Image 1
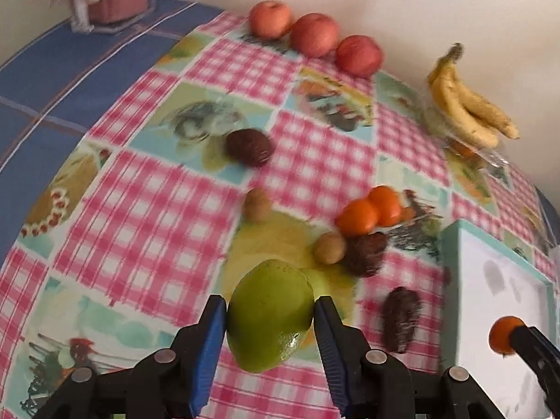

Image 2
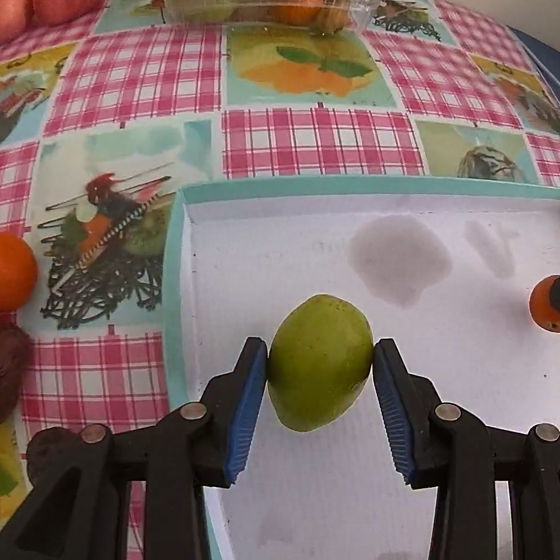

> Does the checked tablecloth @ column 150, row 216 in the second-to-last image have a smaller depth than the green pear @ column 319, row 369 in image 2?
No
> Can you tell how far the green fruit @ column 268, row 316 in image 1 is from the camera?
10.5 centimetres
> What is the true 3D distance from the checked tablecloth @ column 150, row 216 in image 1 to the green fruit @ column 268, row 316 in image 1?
14.7 centimetres
